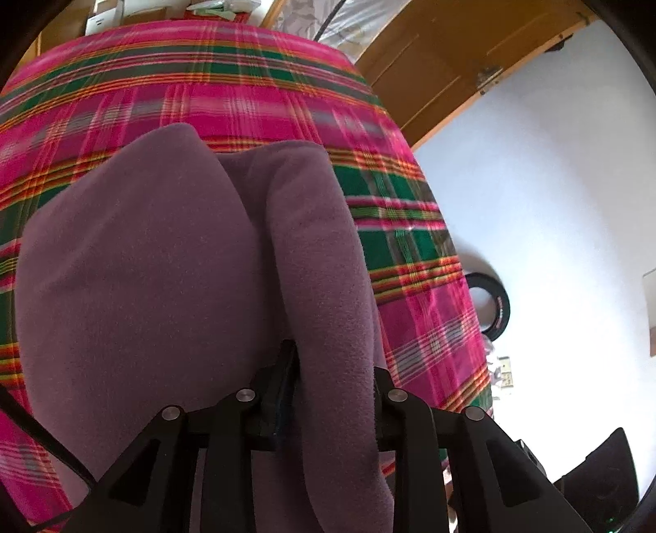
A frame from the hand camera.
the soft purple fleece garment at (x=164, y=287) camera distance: 116 mm
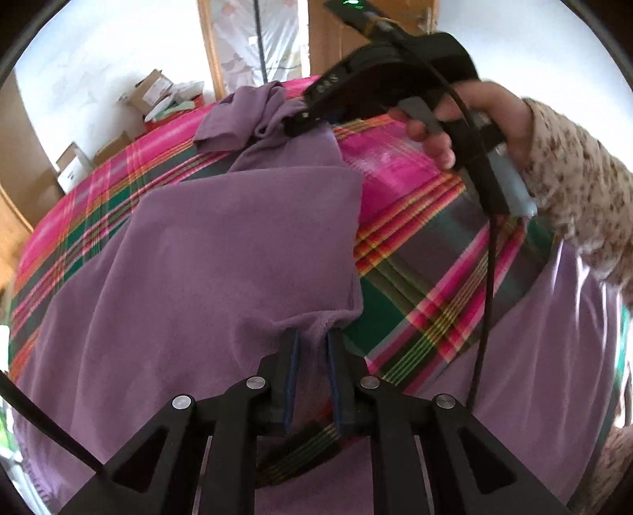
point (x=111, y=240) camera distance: 158 mm
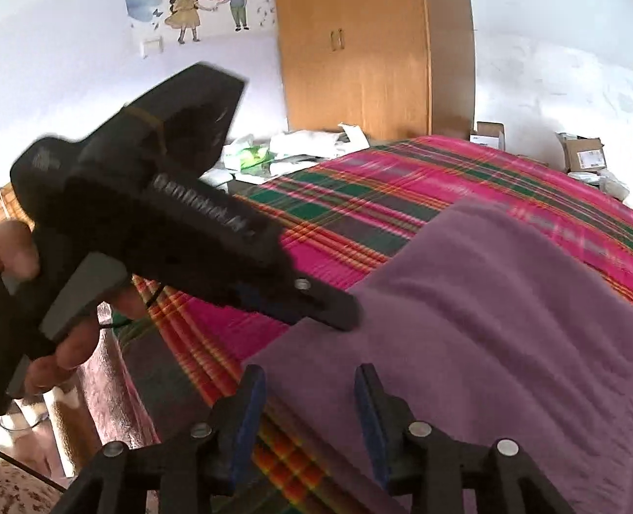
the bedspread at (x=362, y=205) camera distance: 331 mm
